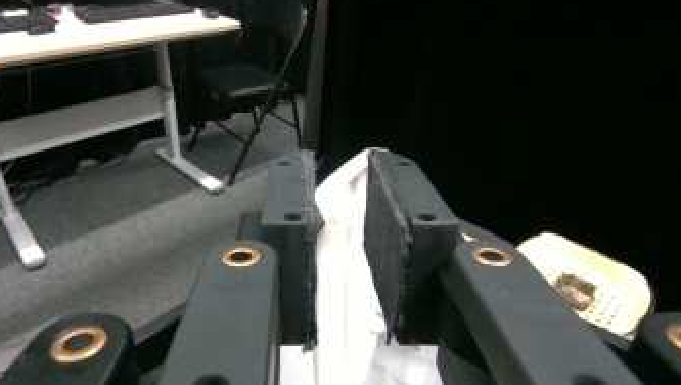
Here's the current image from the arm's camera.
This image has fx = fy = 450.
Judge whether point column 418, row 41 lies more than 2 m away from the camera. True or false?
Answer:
false
